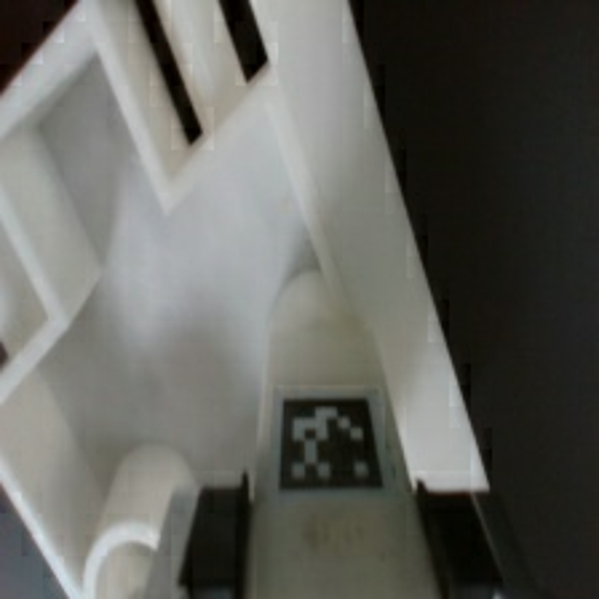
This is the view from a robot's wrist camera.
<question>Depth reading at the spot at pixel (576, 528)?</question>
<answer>Roughly 18.2 cm.</answer>
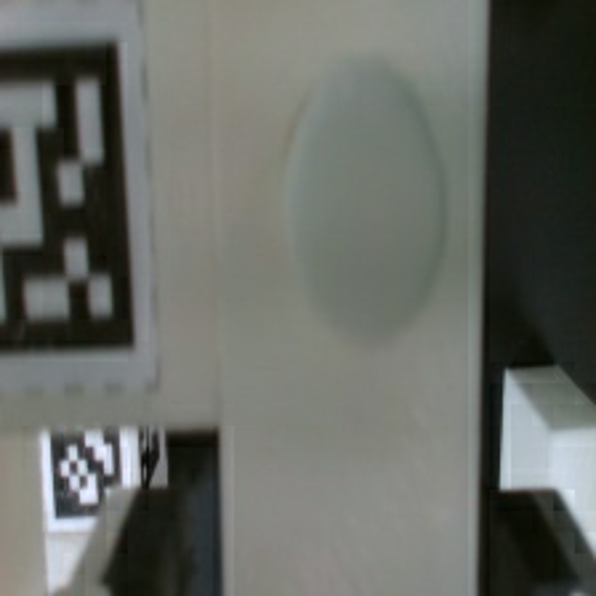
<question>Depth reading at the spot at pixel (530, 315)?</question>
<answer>Roughly 15.5 cm.</answer>
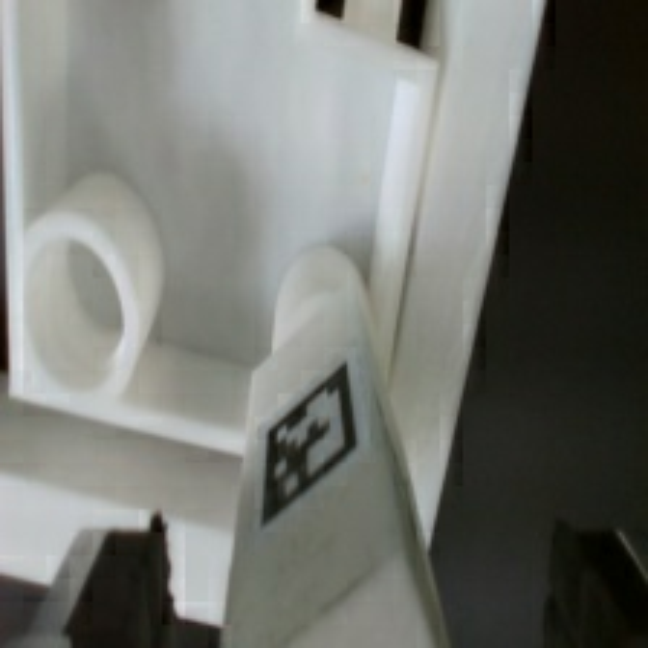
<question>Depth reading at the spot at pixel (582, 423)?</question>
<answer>Roughly 17.3 cm.</answer>
